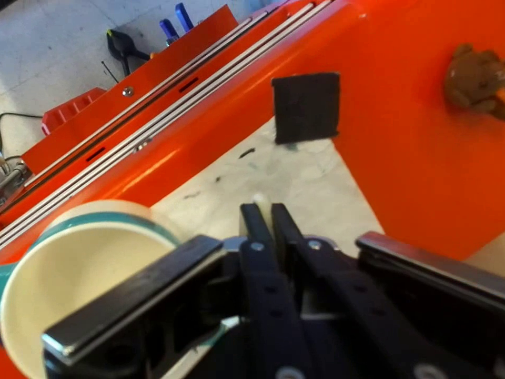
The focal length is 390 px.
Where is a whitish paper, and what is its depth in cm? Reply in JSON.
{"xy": [305, 178], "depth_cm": 29.6}
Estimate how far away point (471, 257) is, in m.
0.338
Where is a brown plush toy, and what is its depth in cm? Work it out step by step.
Pixel: (483, 81)
Endpoints: (479, 112), (491, 50)
Span in pixels = sqrt((491 - 479)^2 + (112 - 50)^2) = 63 px
True span ≈ 4.5 cm
Distance from the camera = focal length * true span / span in pixels = 390 * 4.5 / 63 = 27.9 cm
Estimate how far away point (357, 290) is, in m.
0.095
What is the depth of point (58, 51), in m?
1.198
